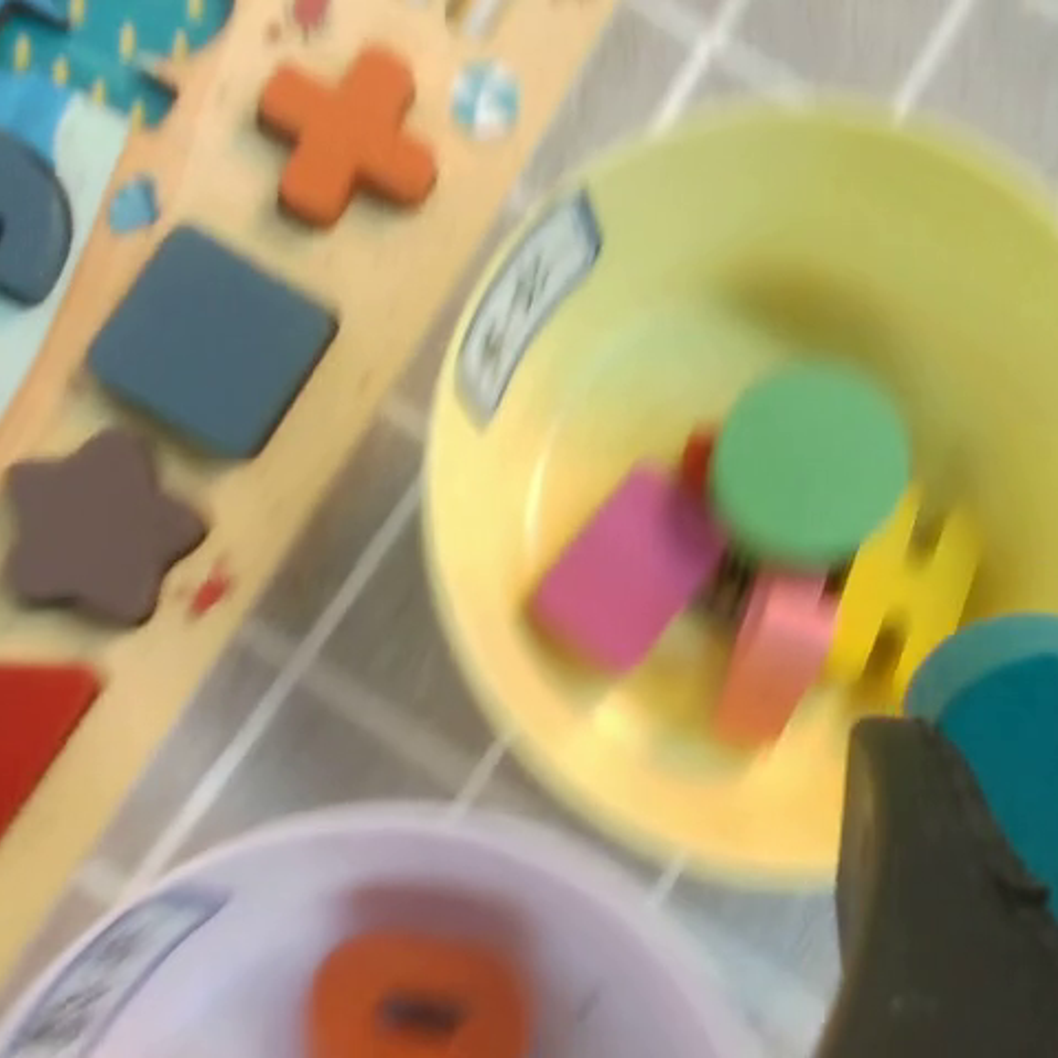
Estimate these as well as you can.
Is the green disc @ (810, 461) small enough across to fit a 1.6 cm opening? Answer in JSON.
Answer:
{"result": false}
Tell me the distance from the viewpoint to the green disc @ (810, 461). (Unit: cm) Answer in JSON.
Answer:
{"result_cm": 23.9}
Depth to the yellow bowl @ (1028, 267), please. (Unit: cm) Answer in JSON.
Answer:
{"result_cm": 24.0}
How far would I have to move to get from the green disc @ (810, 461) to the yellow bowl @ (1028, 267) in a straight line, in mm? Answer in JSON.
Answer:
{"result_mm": 52}
